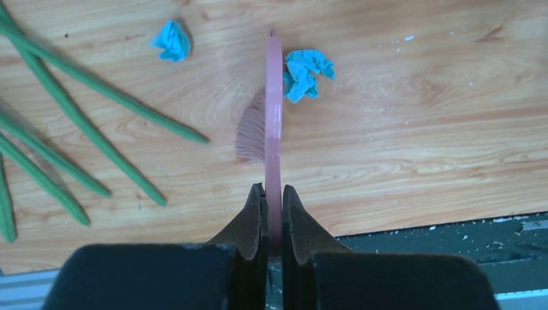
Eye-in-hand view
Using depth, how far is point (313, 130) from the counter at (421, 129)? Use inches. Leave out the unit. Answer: 4.4
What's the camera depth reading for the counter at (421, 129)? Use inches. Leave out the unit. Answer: 11.3
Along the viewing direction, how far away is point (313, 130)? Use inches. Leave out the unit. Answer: 11.3
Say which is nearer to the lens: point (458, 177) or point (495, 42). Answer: point (495, 42)
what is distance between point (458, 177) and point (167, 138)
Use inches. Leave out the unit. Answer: 12.6
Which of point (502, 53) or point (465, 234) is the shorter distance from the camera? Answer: point (502, 53)
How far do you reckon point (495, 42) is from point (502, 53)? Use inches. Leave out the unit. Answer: 0.5
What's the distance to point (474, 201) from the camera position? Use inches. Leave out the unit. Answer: 12.5
